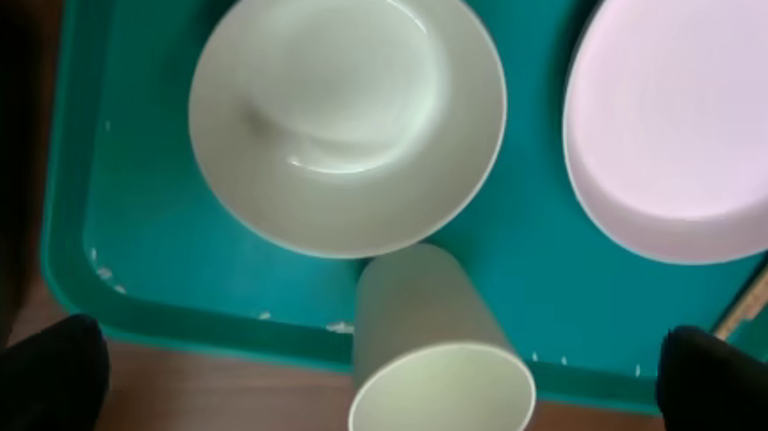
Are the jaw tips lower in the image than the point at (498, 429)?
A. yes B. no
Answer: B.
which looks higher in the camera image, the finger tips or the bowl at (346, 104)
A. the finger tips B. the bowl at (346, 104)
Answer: B.
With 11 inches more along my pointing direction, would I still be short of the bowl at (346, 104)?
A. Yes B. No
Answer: B.
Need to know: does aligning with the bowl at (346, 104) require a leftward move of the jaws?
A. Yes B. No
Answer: A.
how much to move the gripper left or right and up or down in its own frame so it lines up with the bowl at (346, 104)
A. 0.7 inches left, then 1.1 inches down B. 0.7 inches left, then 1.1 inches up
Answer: A.
